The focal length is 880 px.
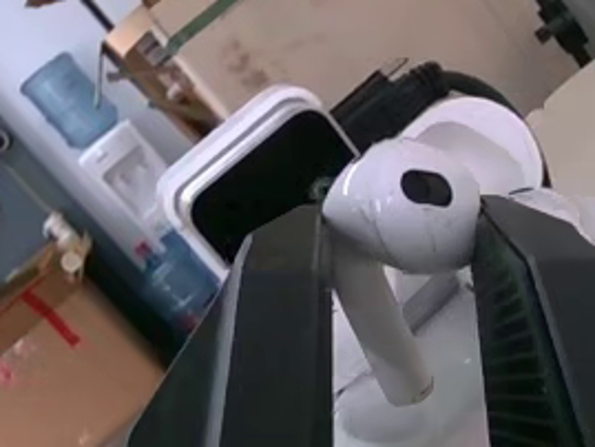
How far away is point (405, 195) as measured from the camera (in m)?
0.10

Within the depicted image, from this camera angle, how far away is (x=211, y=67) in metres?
1.04

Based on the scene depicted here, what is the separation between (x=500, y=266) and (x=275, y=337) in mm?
26

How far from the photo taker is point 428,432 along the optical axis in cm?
12.0

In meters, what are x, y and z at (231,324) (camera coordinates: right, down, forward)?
(-0.005, 0.008, 0.072)

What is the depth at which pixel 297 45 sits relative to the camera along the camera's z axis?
1.05 meters

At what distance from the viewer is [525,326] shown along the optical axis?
0.07 meters

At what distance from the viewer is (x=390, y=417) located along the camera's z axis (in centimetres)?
12.0

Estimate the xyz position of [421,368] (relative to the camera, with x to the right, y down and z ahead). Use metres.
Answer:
(0.016, 0.019, 0.115)

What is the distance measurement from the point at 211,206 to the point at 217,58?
85.4 cm

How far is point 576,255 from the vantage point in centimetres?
7.9

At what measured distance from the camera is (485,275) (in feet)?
0.30

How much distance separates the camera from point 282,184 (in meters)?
0.21

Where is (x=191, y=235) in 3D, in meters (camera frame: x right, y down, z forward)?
(-0.025, 0.003, 0.213)
